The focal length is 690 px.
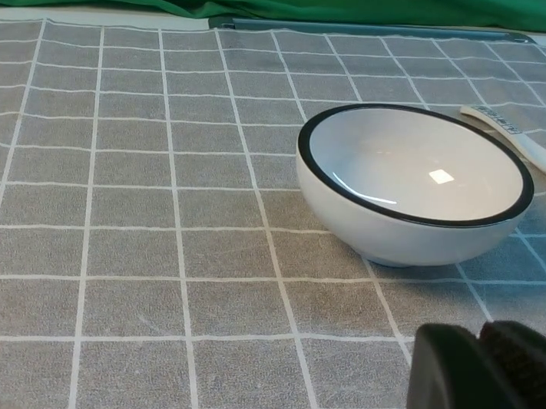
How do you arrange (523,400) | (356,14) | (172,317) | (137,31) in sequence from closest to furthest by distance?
1. (523,400)
2. (172,317)
3. (137,31)
4. (356,14)

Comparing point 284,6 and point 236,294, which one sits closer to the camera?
point 236,294

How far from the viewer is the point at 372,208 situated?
1.032 ft

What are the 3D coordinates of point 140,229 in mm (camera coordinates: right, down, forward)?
(-71, 13, 364)

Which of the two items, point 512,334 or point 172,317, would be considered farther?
point 172,317

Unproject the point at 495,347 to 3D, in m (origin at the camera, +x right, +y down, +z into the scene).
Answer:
(0.033, 0.022, 0.109)

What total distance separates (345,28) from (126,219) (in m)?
0.34

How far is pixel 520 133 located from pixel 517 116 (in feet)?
0.14

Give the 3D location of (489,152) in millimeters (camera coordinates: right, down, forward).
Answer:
(112, -27, 377)

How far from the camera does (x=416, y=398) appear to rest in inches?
4.62

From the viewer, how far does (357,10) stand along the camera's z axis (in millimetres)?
646

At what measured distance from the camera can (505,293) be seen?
365 millimetres

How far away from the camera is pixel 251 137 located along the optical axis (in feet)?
1.50

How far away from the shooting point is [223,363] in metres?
0.30

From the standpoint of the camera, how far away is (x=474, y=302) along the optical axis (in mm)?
356

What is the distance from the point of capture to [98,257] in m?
0.34

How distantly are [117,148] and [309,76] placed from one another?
0.604ft

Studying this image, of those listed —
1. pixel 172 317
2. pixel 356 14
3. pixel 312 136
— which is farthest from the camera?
pixel 356 14

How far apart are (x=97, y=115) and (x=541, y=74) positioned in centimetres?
37.2

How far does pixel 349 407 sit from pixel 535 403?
0.20 meters

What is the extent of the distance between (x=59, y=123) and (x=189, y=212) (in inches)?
4.93

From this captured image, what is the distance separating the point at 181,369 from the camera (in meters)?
0.29

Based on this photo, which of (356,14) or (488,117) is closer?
(488,117)
